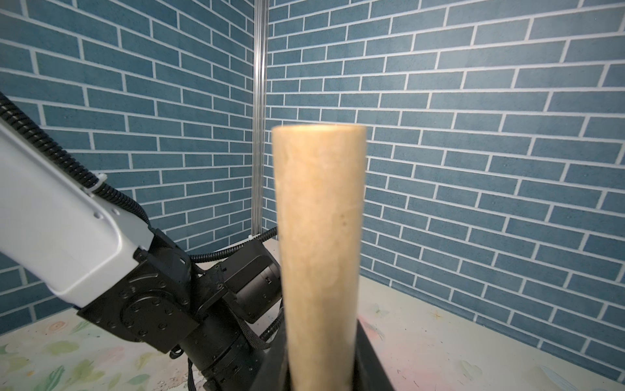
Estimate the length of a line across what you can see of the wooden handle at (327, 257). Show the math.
Real span ≈ 2.1 cm
Edges: (280, 257), (359, 257)
Apparent span = 359 - 280 = 79 px
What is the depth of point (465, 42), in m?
0.49
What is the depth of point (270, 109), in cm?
81.5
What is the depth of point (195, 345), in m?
0.21
